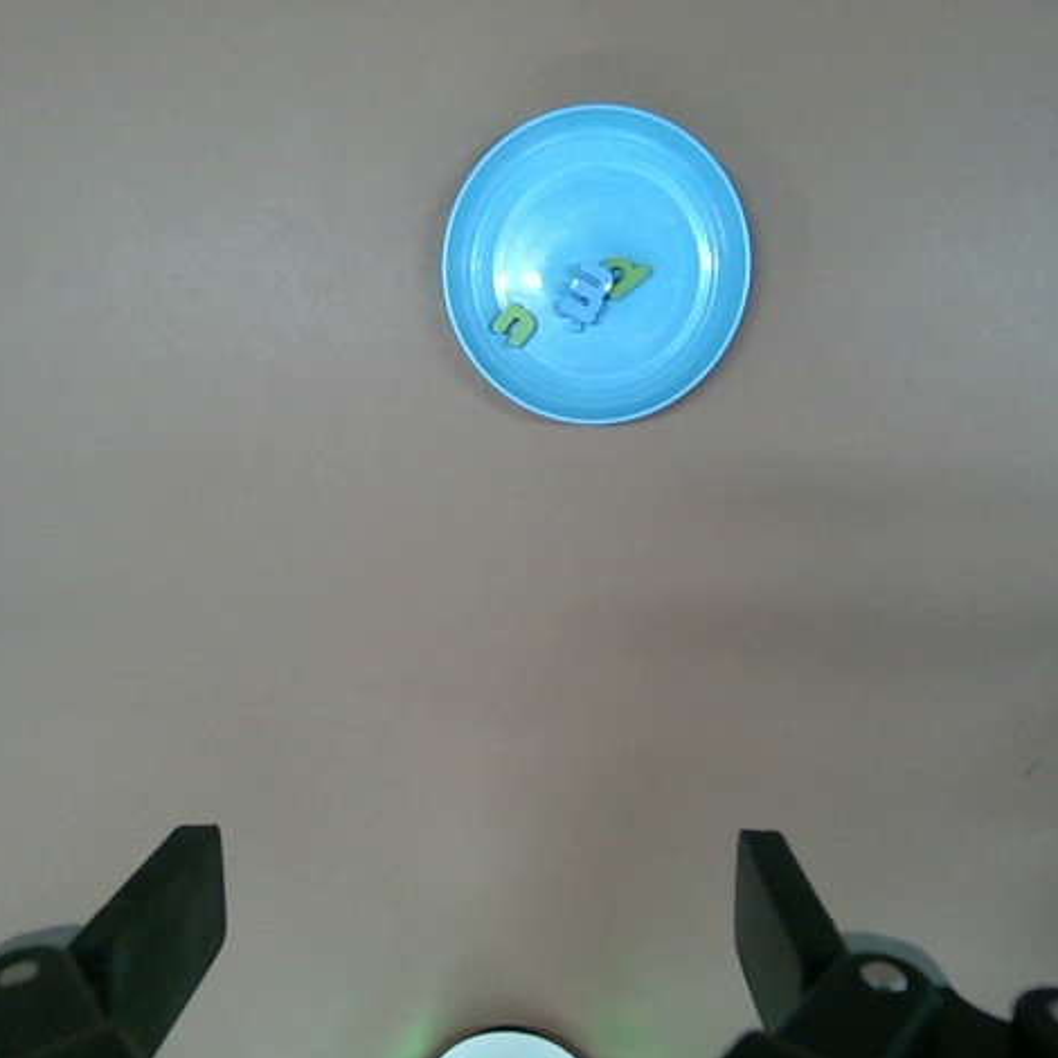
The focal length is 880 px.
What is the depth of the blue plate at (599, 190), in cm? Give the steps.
Real size ~ 19.9 cm
Opposite edges: (596, 104), (596, 422)
Size in the image = 422 - 104 = 318 px
Distance = focal length * real size / size in the image = 880 * 19.9 / 318 = 55.1 cm
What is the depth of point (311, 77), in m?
0.570
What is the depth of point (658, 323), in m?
0.588
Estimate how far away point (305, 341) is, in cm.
60.6
